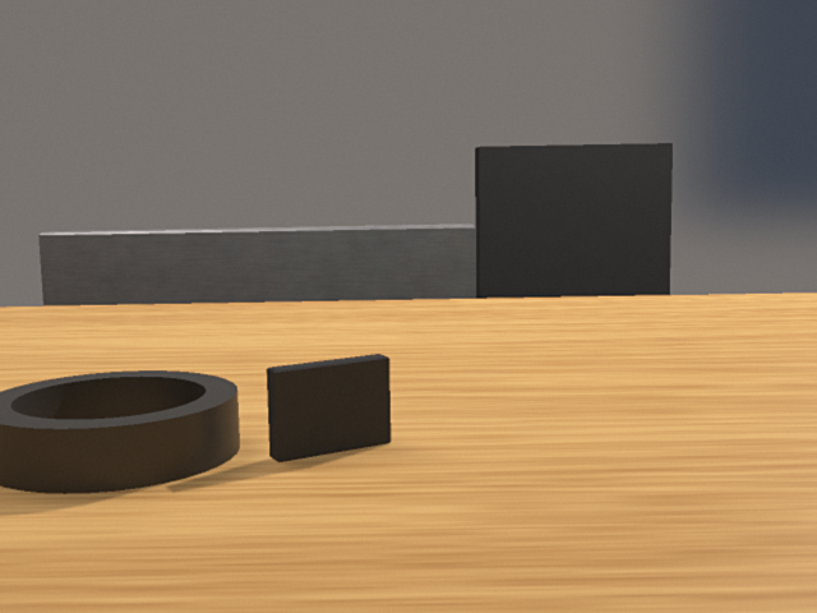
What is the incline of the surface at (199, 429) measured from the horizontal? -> Approx. 90°.
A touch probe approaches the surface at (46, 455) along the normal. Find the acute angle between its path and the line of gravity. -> Approx. 90°.
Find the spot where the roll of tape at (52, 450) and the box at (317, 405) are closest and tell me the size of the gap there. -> Approx. 15 millimeters.
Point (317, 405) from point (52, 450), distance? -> Approx. 100 millimeters.
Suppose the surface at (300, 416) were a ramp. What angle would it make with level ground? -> Approx. 90°.
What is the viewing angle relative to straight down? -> Approx. 82°.
